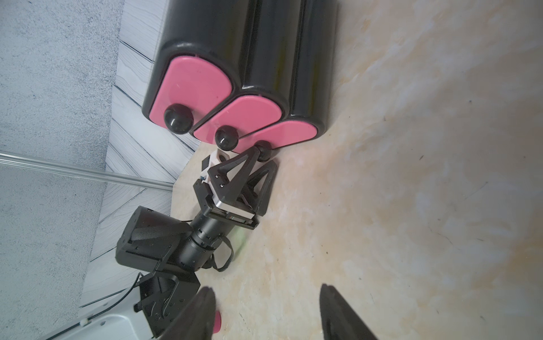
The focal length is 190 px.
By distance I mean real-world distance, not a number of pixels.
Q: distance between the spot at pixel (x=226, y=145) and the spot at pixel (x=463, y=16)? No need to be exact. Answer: 24 centimetres
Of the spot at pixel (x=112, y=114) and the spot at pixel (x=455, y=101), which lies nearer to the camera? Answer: The spot at pixel (x=455, y=101)
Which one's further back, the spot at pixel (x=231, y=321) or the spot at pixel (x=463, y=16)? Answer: The spot at pixel (x=231, y=321)
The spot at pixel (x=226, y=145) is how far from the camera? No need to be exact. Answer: 24 centimetres
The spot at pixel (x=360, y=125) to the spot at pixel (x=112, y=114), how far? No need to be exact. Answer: 65 centimetres
